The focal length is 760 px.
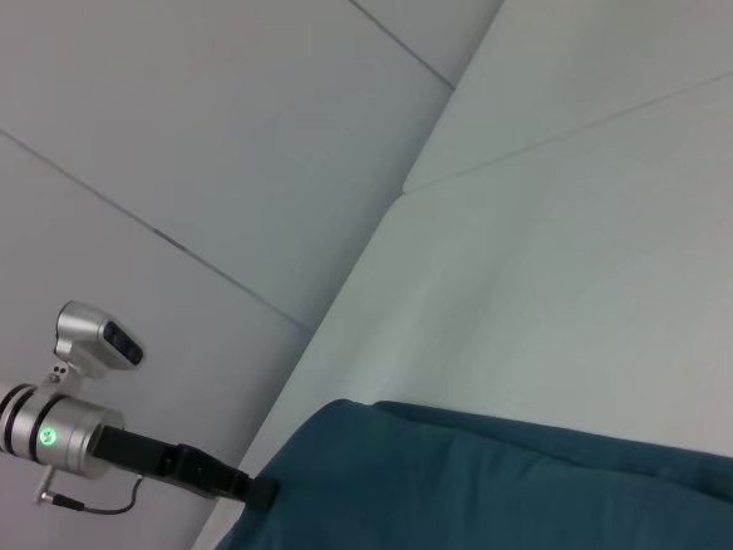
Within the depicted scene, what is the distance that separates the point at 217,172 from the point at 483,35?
1.457 feet

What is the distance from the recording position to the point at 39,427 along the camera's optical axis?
0.623 meters

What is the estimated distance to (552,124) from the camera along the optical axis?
724 mm

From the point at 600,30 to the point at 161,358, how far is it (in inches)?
24.71

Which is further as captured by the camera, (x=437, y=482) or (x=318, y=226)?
(x=318, y=226)

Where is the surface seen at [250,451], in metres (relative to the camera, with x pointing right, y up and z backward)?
(-0.142, -0.216, -0.935)

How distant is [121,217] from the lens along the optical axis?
94.0 centimetres

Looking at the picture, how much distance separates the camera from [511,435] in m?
0.485

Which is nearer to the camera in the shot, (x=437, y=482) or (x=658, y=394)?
(x=658, y=394)

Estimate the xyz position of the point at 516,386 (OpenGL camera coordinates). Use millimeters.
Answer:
(103, -77, -522)

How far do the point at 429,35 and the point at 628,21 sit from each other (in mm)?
427

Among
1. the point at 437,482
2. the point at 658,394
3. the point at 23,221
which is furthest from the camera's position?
the point at 23,221

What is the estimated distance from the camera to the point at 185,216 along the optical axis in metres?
0.969

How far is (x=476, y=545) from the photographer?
1.467ft

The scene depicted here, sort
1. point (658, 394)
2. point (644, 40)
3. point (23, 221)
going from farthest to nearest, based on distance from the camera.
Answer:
point (23, 221)
point (644, 40)
point (658, 394)

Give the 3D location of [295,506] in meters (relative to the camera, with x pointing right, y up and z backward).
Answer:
(-0.061, -0.201, -0.662)

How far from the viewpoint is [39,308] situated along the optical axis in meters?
0.904

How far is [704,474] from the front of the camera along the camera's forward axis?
346 mm

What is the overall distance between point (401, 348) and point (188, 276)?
360 millimetres

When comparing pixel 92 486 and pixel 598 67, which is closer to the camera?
pixel 598 67

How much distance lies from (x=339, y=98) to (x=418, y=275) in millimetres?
361

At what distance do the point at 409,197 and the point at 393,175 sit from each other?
0.113m

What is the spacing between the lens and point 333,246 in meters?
1.039
